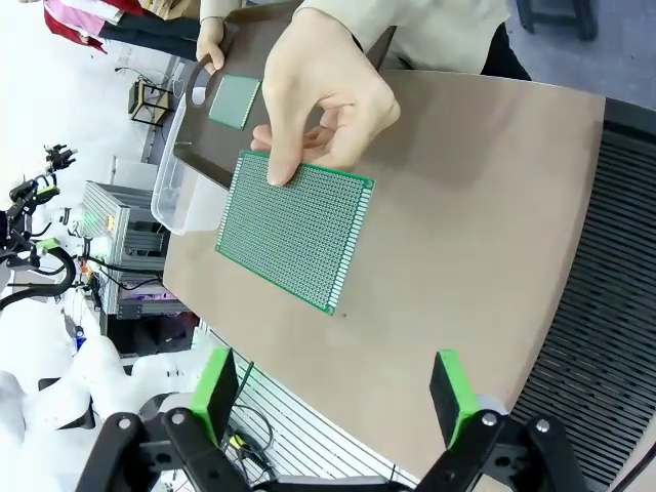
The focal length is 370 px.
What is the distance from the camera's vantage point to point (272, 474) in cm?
86.5

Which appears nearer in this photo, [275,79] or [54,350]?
[275,79]

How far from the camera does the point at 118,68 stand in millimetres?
2426

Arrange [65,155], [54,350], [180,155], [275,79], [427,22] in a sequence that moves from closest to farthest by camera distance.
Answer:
[275,79] < [427,22] < [180,155] < [65,155] < [54,350]

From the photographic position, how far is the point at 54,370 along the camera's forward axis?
2.566 m

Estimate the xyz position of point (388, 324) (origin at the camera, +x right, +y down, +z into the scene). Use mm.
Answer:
(93, 104, 537)

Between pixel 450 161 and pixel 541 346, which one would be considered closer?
pixel 541 346

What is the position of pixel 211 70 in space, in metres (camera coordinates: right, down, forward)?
(-0.201, -0.322, 0.562)

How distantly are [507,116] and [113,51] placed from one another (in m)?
3.145

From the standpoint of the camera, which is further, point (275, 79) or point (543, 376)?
point (543, 376)

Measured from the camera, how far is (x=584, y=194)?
1.209 feet

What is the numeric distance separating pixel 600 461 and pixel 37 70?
131.82 inches

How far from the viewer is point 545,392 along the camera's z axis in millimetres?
370

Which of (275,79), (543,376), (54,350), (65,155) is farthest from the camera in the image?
(54,350)

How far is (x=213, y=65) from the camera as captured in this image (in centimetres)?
55.0

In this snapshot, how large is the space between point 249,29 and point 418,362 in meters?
0.596

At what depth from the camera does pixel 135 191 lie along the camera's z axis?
8.072 ft

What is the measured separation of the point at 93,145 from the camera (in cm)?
248.9

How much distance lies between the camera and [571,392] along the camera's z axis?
350mm

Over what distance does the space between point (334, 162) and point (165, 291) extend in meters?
2.240

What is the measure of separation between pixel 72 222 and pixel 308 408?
2.151 m

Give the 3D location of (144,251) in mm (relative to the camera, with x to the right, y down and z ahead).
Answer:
(-1265, -23, 2325)

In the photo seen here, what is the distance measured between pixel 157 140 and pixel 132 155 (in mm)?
273
